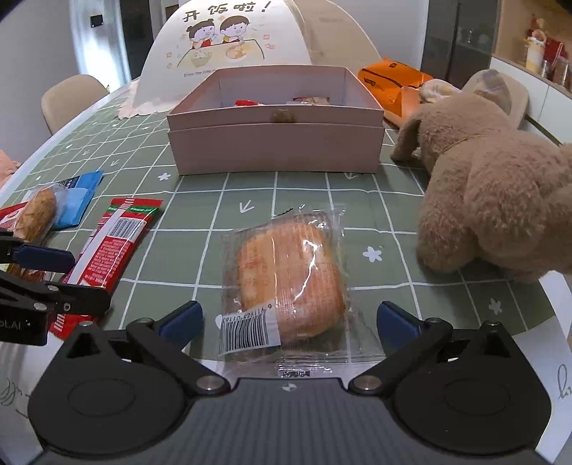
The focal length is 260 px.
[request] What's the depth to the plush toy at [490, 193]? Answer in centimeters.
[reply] ~10.1 cm
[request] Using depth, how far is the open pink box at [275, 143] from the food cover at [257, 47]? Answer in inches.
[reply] ~11.9 in
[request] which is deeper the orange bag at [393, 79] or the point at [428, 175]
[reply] the orange bag at [393, 79]
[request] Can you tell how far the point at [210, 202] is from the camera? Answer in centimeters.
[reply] ~22.4 cm
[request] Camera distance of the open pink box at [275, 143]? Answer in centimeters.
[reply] ~23.1 cm
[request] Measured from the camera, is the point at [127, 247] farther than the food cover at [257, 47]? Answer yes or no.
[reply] no
